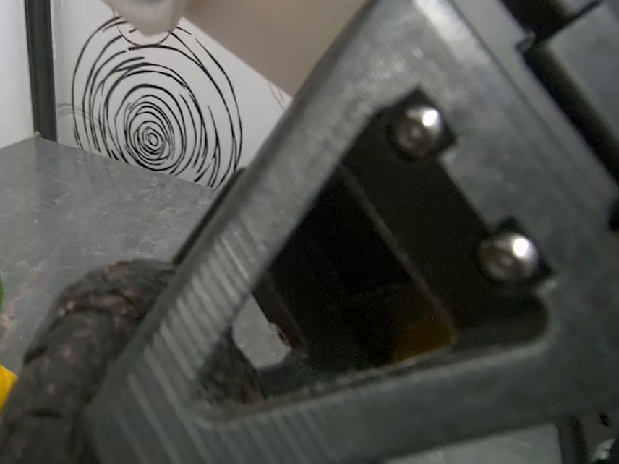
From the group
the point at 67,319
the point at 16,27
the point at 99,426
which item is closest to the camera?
the point at 99,426

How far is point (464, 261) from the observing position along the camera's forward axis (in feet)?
0.26

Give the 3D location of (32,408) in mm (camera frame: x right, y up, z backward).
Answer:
(-43, -26, -69)

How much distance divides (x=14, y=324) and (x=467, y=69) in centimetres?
40.3

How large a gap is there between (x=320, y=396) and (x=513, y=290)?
3.1 centimetres

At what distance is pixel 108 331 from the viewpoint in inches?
3.05

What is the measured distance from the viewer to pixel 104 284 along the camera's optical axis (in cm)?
8.5

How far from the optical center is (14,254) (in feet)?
1.44

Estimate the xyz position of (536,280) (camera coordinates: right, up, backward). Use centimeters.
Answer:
(2.9, -0.6, -7.7)

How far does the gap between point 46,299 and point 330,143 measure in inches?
16.02

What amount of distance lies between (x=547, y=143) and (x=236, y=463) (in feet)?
0.19

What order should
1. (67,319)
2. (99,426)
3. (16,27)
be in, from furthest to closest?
1. (16,27)
2. (67,319)
3. (99,426)

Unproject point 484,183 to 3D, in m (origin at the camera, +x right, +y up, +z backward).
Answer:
(0.022, 0.006, -0.075)

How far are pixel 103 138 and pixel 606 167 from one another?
779mm

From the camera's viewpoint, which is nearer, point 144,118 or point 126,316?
point 126,316

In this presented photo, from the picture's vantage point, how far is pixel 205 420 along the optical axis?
2.51 inches

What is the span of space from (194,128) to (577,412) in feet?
2.23

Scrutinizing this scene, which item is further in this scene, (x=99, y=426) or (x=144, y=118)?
(x=144, y=118)

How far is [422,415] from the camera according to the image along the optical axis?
71mm

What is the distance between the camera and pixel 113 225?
0.53m

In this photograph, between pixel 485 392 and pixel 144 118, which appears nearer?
pixel 485 392

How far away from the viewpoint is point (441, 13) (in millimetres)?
74

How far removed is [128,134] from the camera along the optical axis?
0.73 m
